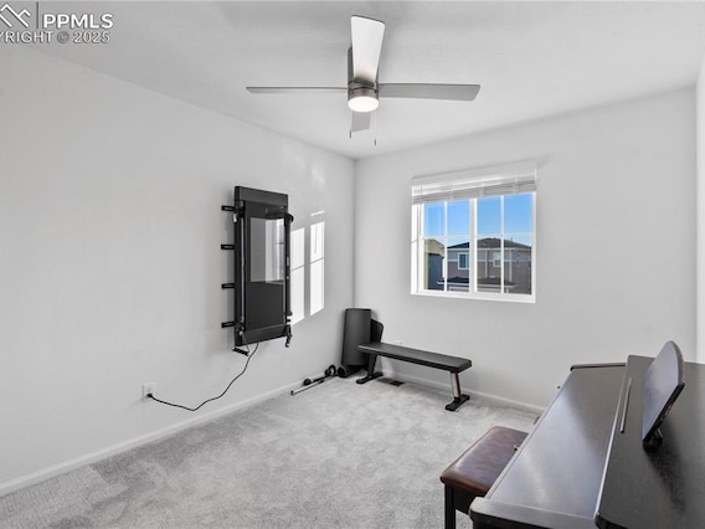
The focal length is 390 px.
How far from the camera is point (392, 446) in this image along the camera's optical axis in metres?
2.78

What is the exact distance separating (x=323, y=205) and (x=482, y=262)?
1790 millimetres

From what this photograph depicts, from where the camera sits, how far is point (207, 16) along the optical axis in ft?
6.62

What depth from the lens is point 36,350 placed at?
2354mm

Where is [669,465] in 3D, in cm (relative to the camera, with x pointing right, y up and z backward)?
(76, -48, -94)

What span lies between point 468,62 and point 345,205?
242 cm

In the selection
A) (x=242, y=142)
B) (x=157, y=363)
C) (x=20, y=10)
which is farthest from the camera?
(x=242, y=142)

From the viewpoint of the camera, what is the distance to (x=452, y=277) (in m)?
4.15

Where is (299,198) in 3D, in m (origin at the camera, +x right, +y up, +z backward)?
(-0.55, 0.69, -4.08)

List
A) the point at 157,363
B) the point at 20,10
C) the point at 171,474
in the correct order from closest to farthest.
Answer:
1. the point at 20,10
2. the point at 171,474
3. the point at 157,363

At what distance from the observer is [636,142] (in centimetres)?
297

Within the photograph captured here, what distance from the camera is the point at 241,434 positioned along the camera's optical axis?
2974 mm

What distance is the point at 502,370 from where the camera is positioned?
365 centimetres

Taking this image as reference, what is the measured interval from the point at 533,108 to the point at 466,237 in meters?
1.34

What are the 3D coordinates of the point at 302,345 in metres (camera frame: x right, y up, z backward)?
(-0.53, -0.85, -4.12)

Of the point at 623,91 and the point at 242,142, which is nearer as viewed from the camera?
the point at 623,91

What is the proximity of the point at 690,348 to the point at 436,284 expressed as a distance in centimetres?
215

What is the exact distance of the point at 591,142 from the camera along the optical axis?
3158 mm

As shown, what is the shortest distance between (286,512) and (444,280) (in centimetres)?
277

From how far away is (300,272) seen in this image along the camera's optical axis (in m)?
4.11

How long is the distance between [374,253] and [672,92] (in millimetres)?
2940

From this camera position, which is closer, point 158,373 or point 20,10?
point 20,10

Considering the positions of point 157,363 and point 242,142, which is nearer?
point 157,363
